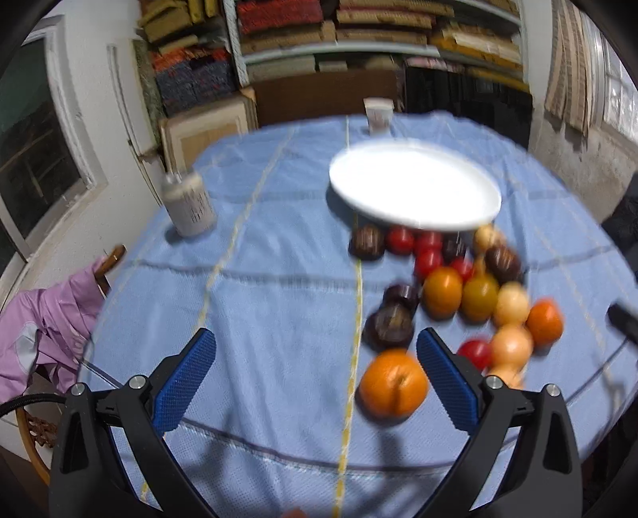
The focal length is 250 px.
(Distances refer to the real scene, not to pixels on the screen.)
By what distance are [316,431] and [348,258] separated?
6.94 inches

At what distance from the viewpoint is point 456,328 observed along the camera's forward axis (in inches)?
7.43

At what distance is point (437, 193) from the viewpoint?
0.324 metres

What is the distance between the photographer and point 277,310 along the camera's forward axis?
22.7 centimetres

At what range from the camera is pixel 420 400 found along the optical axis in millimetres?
131

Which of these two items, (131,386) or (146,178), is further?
(146,178)

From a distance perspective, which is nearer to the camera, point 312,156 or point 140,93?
point 312,156

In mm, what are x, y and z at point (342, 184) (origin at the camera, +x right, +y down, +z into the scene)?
(38, -111, 335)

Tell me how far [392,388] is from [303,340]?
0.092 meters

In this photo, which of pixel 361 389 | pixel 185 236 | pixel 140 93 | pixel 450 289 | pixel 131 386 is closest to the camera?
pixel 131 386

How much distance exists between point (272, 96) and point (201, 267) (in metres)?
1.309

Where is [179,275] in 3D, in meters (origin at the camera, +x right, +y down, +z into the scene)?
(-0.170, 0.016, 0.273)

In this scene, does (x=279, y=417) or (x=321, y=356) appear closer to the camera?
(x=279, y=417)

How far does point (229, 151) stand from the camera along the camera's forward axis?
56.4 centimetres

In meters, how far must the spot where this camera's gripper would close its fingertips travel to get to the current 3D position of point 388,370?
0.059

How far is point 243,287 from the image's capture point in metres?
0.250

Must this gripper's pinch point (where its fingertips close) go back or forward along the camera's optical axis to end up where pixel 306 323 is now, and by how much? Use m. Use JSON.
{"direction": "forward", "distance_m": 0.084}

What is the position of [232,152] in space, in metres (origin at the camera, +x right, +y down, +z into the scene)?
(-0.210, -0.279, 0.553)

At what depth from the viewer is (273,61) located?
1048 millimetres

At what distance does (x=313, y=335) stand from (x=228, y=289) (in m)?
0.107

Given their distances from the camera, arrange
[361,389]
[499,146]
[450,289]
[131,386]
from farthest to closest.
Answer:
[499,146]
[450,289]
[361,389]
[131,386]

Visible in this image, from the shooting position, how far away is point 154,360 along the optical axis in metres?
0.192

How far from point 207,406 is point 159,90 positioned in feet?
6.100

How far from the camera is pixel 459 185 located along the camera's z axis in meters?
0.336

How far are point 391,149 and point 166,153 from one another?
1493 millimetres

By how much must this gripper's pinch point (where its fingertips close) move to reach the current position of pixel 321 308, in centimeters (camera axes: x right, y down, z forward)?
(0.6, 0.7, 9.3)

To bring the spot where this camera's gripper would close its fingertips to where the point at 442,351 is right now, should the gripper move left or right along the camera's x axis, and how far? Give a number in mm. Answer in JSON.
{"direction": "right", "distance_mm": 51}
